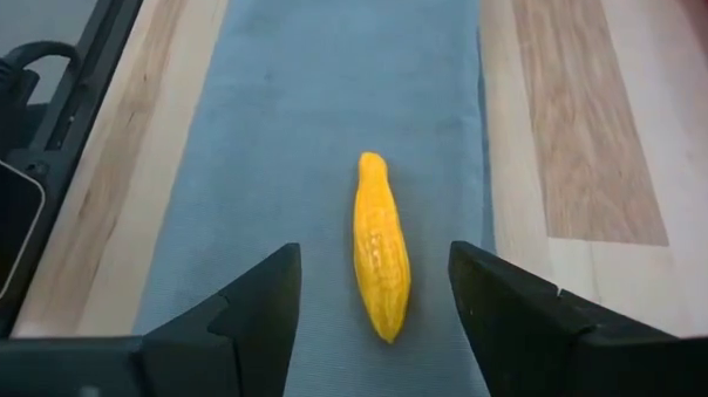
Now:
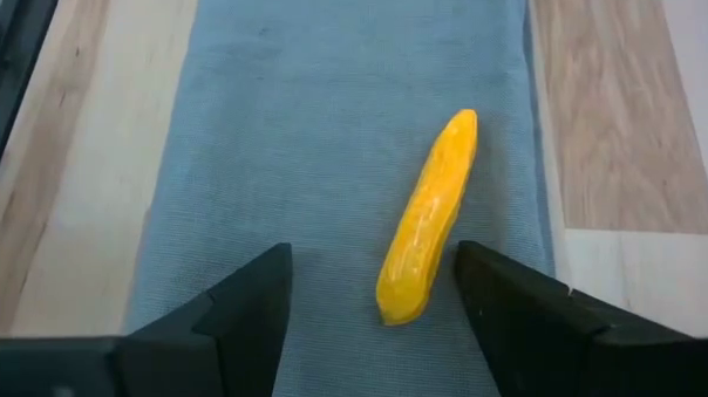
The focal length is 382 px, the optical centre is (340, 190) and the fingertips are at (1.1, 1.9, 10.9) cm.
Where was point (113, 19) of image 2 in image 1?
[175, 52]
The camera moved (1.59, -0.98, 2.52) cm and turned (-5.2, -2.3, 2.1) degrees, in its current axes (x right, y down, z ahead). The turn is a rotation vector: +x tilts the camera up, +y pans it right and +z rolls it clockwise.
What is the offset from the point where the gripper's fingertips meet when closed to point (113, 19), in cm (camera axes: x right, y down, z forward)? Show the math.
Same point in image 1: (175, 52)
Lens distortion: small
With the camera's turn undone = (175, 52) rotated by (5.2, 2.3, -2.1) degrees = (182, 20)
Parallax in x = 182 - 113 = 69 px
Pixels from centre = 182 - 340 = -158 px
Depth = (focal length * move right - pixels from centre * move ahead) / parallax = (382 * 1.59 - (-158) * 2.52) / 69 = (607.38 - (-398.16)) / 69 = 1005.54 / 69 = 14.6 cm
Right of the camera ≈ -8.9 cm
Down from the camera ≈ -6.6 cm
From the fingertips = (right, down, depth) - fingertips = (-8.9, -6.6, 14.6) - (1.1, 1.9, 10.9) = (-10.0, -8.5, 3.7) cm
Between the fingers? no
